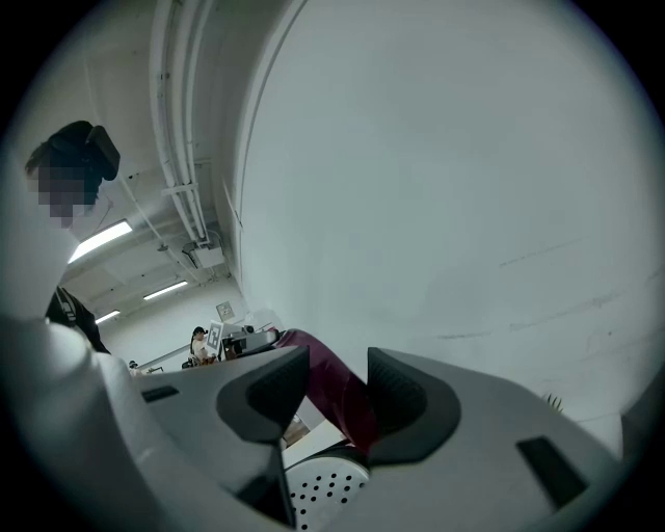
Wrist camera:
Seen from the camera, of the point at <455, 280> and the point at <393, 317> the further one is the point at <393, 317>.
The depth of the point at <193, 250> is 244.0 centimeters.
The distance of the point at <402, 183> from the point at <257, 346> is about 38.3 centimeters.
The segment joining the point at <455, 280> and the point at <204, 314> has a length of 619.7 centimeters.
The point at <257, 346> appears at a camera distance of 23.8 centimeters.
